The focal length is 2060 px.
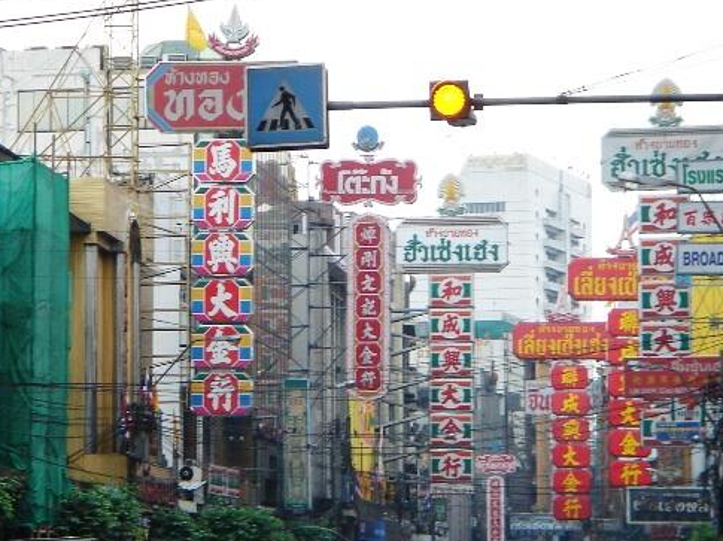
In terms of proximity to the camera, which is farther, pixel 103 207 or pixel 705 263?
pixel 103 207

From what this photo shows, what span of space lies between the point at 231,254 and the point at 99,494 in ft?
31.2

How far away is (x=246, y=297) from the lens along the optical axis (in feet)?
201

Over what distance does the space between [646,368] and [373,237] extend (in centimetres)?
1711

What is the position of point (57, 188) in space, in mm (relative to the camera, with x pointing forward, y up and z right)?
(55337, 2191, -8128)

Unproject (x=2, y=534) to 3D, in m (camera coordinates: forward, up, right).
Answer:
(50.63, -6.47, -8.80)

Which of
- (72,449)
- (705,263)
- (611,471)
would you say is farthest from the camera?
(611,471)

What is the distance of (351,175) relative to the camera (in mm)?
79072

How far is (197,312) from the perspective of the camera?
61.4 metres

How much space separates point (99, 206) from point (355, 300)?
16.9 m

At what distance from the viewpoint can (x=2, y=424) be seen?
52.3 meters

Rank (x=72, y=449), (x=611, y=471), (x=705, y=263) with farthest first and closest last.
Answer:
(x=611, y=471), (x=72, y=449), (x=705, y=263)

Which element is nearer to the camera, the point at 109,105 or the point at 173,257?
the point at 109,105

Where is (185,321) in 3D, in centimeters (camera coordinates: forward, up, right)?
(7526, -185, -641)

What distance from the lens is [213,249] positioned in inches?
2396

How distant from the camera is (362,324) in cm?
7530

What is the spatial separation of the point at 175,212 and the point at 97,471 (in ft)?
65.0

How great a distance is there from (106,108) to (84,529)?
1626cm

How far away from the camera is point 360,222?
2969 inches

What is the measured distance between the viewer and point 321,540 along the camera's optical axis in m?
79.6

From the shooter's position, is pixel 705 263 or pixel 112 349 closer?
pixel 705 263

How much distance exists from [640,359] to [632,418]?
14.5 meters

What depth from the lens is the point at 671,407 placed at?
74669mm
